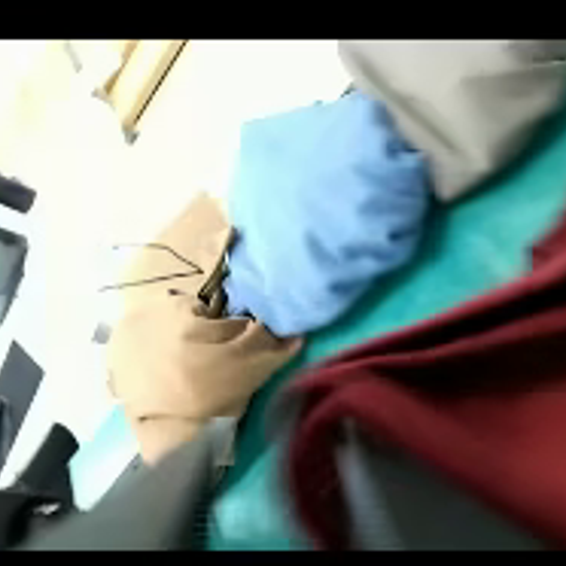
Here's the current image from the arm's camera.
Query: What is the depth value of the point at (415, 308), in centimetres?
Result: 48.7 cm.
Query: Which object has the greater depth, the point at (418, 147) or the point at (454, 515)?
Result: The point at (418, 147).
Query: Is it the case that the point at (269, 357) is closer to the camera than the point at (141, 491)?
Result: No.
Query: Camera distance of the point at (464, 141), in centimetres?
Result: 47.2 cm.
Query: What's the distance from my viewpoint to the point at (521, 111), in centimetres?
Result: 45.5 cm.
